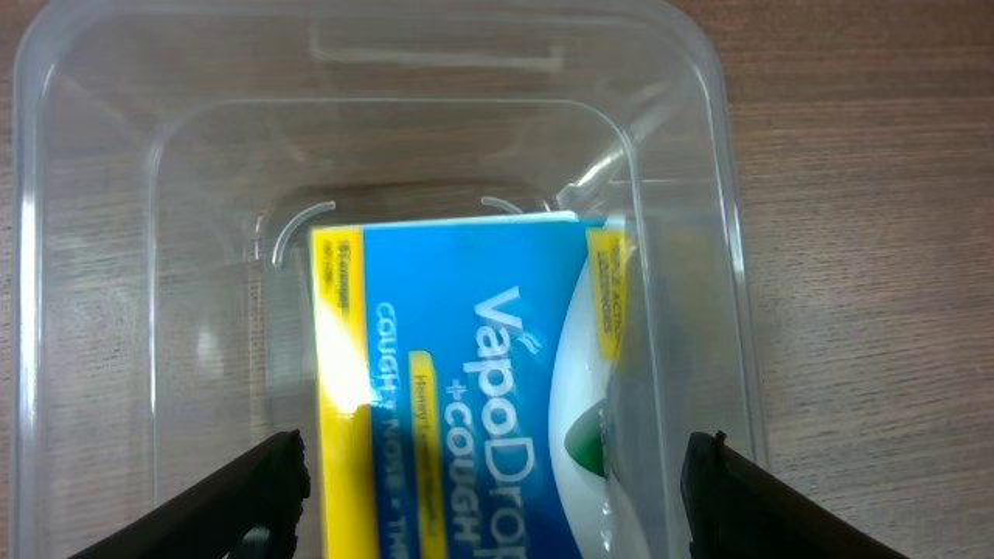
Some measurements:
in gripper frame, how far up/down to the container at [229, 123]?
Up by 4.3cm.
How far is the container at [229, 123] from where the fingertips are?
16.4cm.
